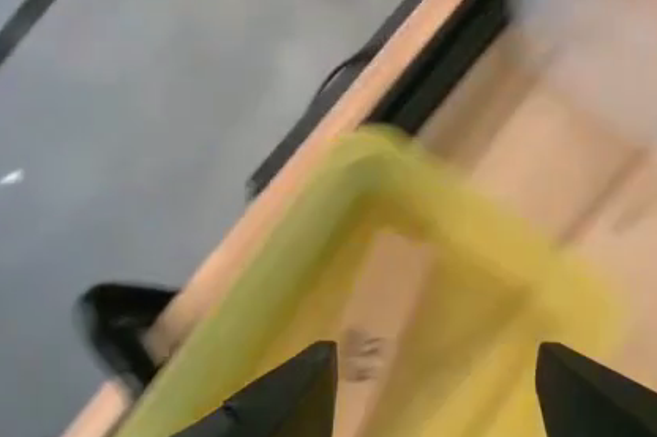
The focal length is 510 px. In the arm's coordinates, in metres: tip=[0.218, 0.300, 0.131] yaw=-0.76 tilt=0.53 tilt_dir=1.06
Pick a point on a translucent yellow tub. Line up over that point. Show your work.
Translucent yellow tub: at (510, 297)
Going straight down, the gripper lands at: (464, 367)
Gap right in the picture ≈ 0.023 m
Gap up in the picture ≈ 0.034 m
Picture right, in the arm's axes = (cos(yaw), sin(yaw)) = (cos(-0.76), sin(-0.76)) = (0.725, -0.689)
Picture up, in the arm's axes = (-sin(yaw), cos(yaw)) = (0.689, 0.725)
Move = gap right × picture right + gap up × picture up = 0.023 × (0.725, -0.689) + 0.034 × (0.689, 0.725) = (0.040, 0.009) m
Target = tip + move = (0.218, 0.300) + (0.040, 0.009) = (0.258, 0.309) m
Length of the move = √(0.040² + 0.009²) = 0.041 m
Lined up before moving (within 0.02 m)? 0.041 ≥ 0.02, so no
